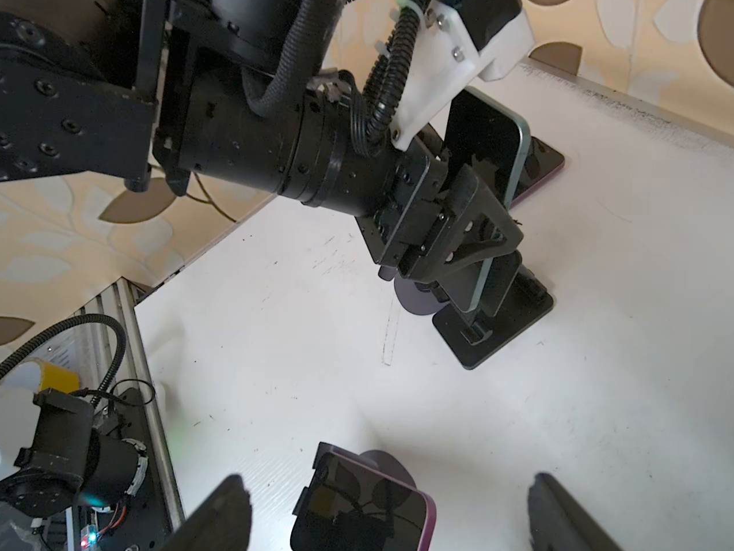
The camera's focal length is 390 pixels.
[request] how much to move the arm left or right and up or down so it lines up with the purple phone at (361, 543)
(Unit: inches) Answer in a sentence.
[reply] Lining up the fingers on the purple phone at (361, 543) means moving them 0.6 inches to the left and 6.5 inches down.
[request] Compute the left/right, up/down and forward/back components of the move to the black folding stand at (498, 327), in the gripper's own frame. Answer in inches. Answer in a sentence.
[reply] The fingertips will meet the black folding stand at (498, 327) after a gripper-frame move of 4.5 inches to the right, 5.4 inches down and 10.9 inches forward.
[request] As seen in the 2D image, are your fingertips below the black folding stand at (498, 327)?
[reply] Yes.
